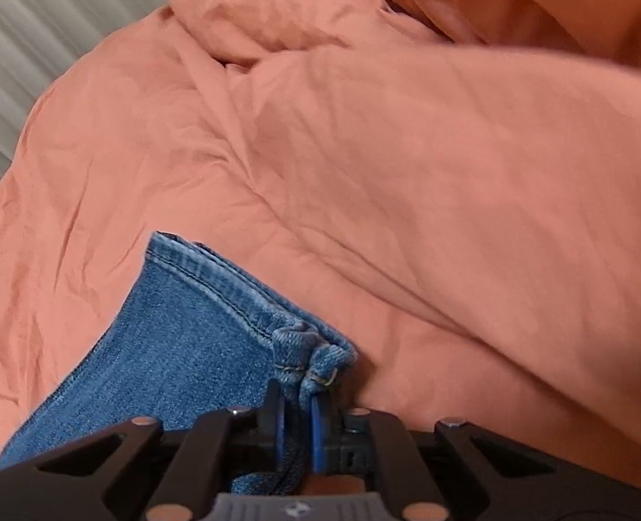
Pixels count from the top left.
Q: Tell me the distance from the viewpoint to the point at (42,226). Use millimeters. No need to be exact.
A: 368 mm
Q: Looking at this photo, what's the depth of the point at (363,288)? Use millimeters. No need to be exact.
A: 186 mm
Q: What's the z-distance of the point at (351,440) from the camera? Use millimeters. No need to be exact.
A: 91 mm
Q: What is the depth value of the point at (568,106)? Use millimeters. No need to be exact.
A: 98 mm
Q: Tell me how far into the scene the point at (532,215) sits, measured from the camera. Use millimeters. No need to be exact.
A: 108 mm
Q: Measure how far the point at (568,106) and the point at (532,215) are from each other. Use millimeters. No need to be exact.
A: 32 mm
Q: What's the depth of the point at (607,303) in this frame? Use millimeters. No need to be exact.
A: 87 mm
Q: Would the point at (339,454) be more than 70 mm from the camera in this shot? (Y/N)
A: Y
